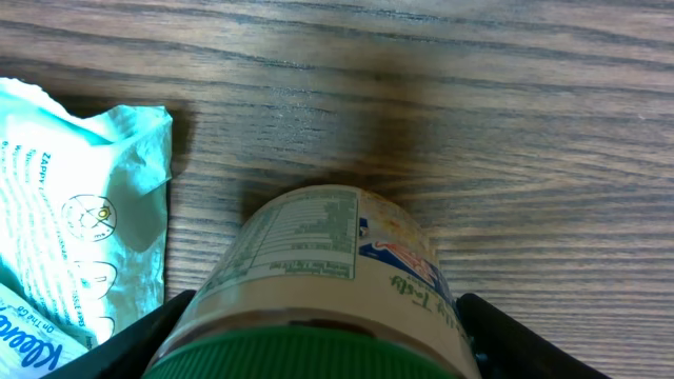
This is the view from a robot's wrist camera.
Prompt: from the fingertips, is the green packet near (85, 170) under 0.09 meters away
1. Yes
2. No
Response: 1

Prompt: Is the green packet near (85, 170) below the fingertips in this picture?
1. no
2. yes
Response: 1

